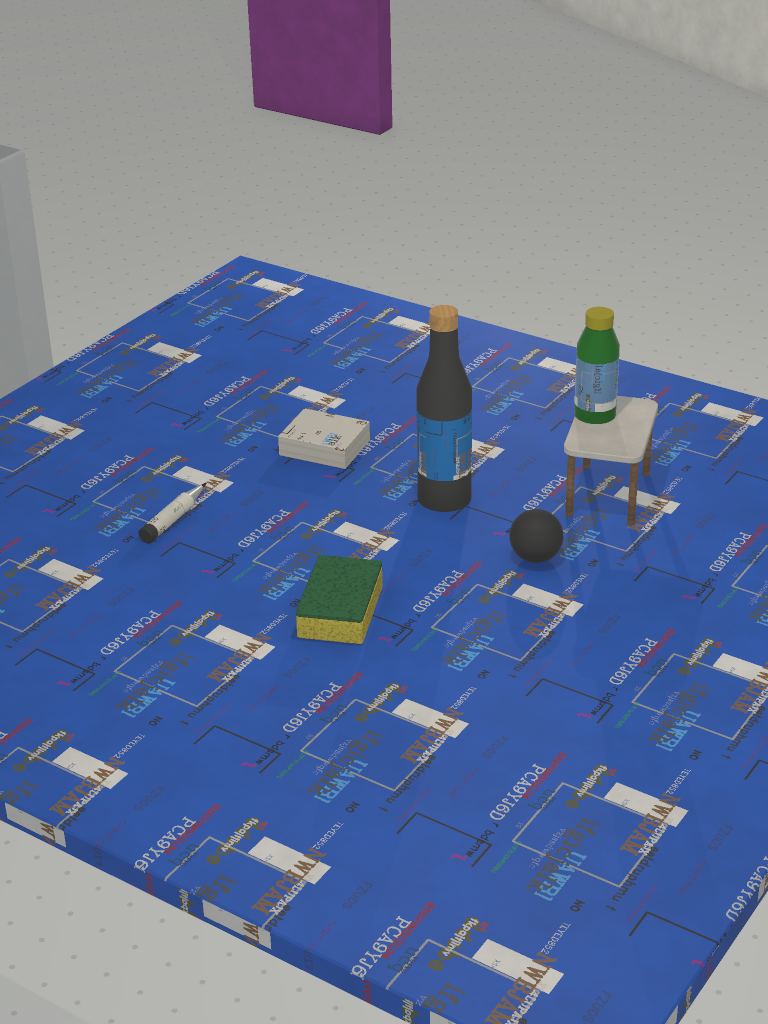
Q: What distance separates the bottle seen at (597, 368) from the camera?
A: approx. 1.9 m
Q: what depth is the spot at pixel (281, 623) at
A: approx. 1.8 m
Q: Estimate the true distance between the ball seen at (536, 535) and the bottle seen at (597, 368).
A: approx. 0.2 m
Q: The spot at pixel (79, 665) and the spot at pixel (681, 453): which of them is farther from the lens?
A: the spot at pixel (681, 453)
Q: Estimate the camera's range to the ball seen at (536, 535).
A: approx. 1.9 m
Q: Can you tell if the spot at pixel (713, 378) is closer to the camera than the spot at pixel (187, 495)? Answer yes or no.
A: no
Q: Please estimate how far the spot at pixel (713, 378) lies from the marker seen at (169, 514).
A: approx. 2.0 m
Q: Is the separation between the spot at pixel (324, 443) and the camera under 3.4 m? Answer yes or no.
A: yes
